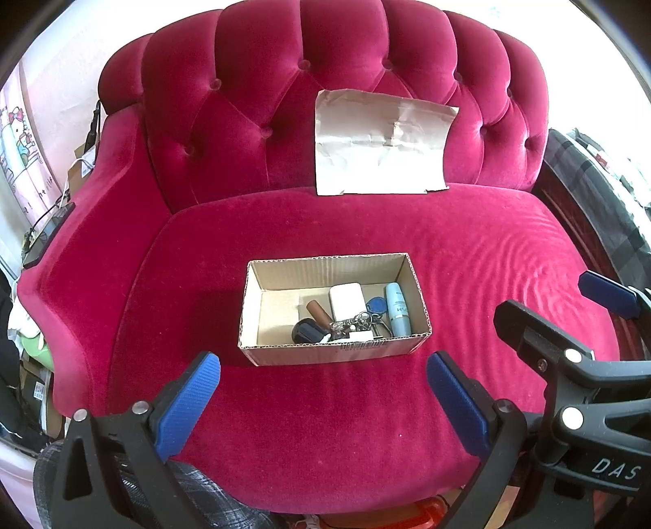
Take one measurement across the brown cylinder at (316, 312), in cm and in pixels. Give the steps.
Actual size: about 4.7 cm
Edge pixels: (308, 302), (331, 328)
Size in the image = sqrt((331 - 308)^2 + (328 - 302)^2) = 35 px
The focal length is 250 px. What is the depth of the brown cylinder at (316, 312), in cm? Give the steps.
Distance from the camera = focal length * actual size / size in the image = 250 * 4.7 / 35 = 33.6 cm
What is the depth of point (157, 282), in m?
0.381
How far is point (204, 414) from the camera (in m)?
0.261
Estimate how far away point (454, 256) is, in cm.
39.4
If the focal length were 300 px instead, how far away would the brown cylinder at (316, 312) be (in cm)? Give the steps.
Distance from the camera = focal length * actual size / size in the image = 300 * 4.7 / 35 = 40.3 cm
